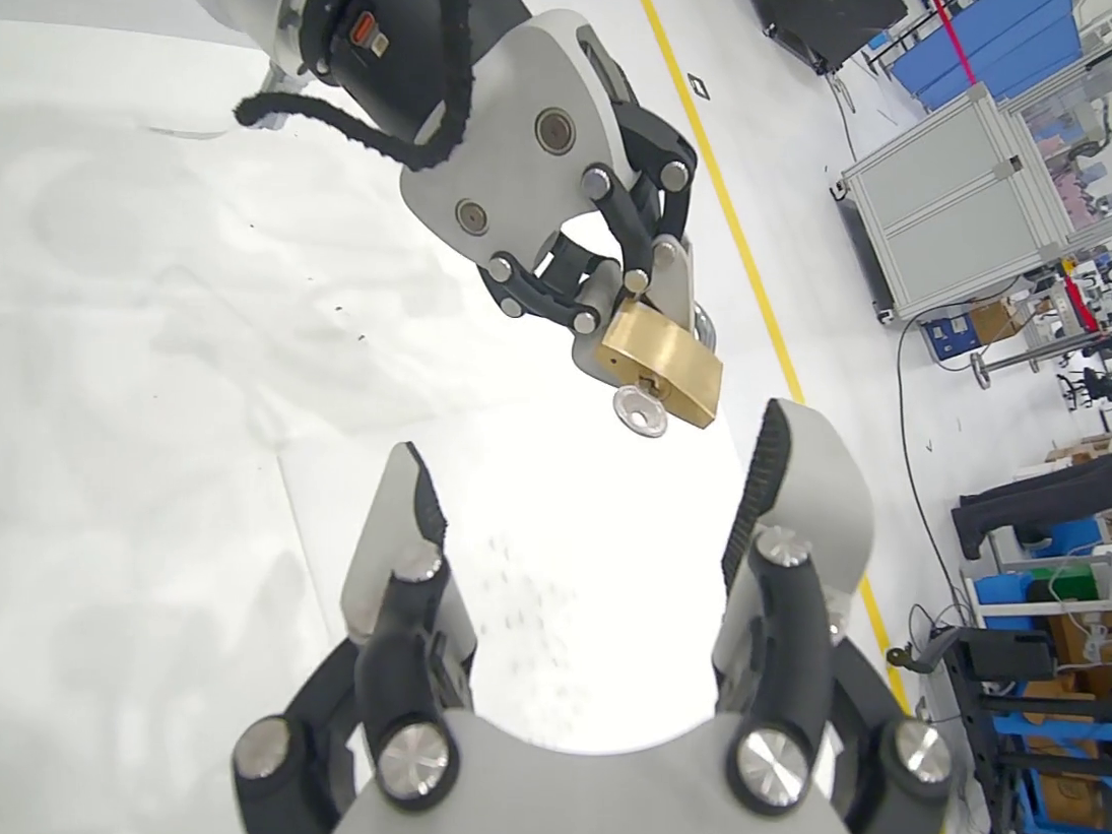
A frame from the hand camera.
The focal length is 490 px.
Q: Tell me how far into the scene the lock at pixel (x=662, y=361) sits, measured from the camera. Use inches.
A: Looks like 6.2in.
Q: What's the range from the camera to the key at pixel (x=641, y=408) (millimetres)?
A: Roughly 155mm from the viewpoint.
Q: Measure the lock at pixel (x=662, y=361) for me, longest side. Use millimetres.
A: 44mm.
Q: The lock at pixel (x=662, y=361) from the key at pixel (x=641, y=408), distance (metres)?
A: Approximately 0.017m.
